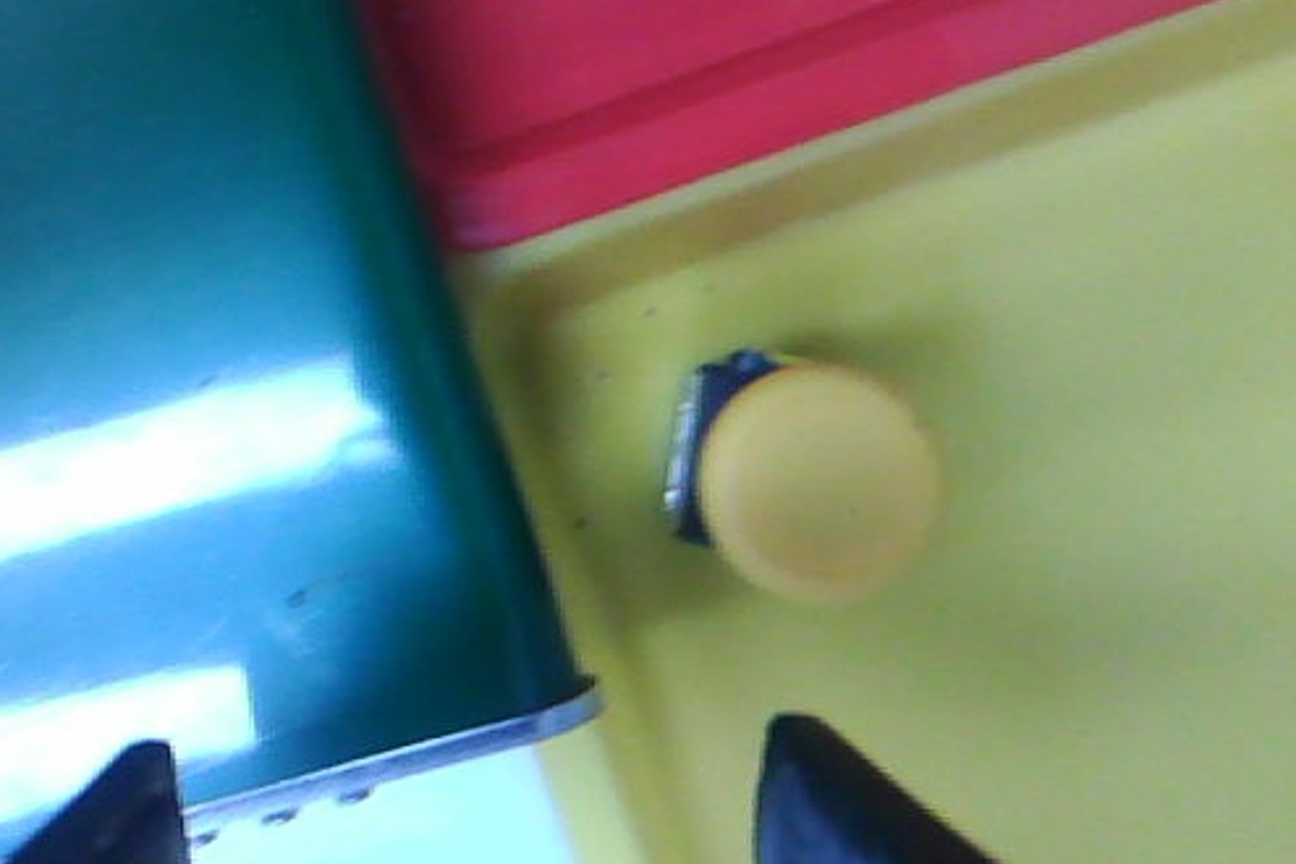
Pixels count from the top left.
Range to the yellow tray at pixel 1059,247 (millimeters)? Number only.
274
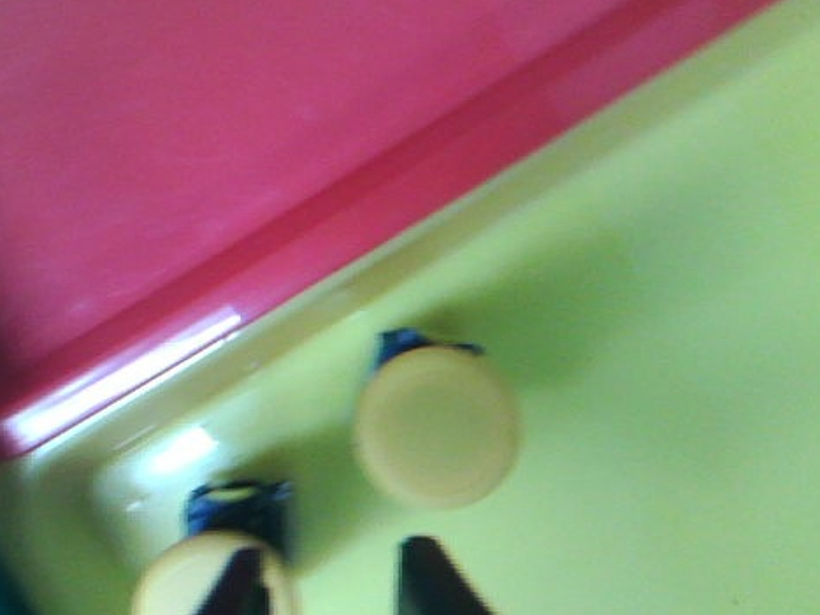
Range to the yellow button at pixel 439,417 (millimeters)? Number only.
198
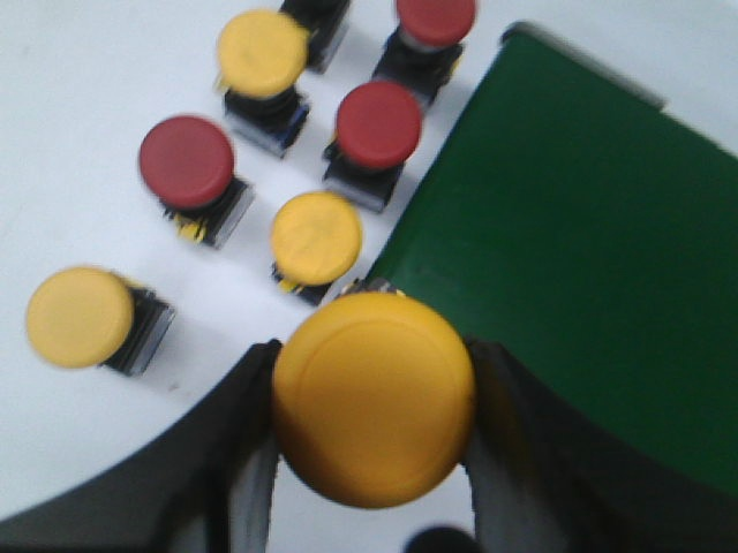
Range to the yellow button at pixel 373,403 (millimeters)? Number only.
103
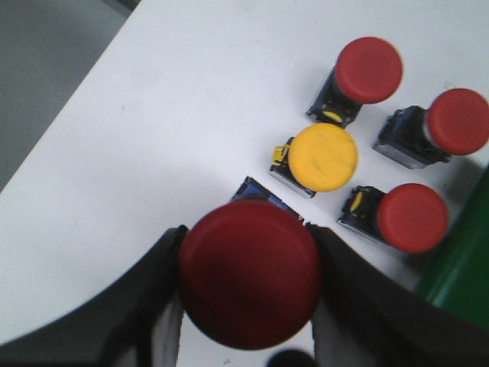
Range to the red button at pixel 369,64 (millimeters)? Number only.
209
